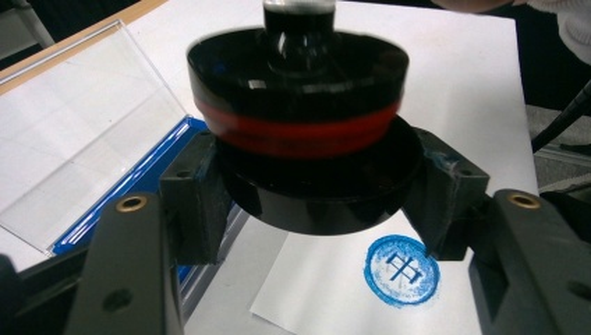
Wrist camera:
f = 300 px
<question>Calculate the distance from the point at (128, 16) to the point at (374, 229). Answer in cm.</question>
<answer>approx. 49.2 cm</answer>
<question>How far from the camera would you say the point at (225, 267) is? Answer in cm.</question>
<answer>approx. 18.4 cm</answer>
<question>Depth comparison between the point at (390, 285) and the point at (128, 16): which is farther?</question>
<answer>the point at (128, 16)</answer>
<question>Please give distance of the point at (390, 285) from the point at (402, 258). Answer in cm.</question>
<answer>approx. 1.9 cm</answer>
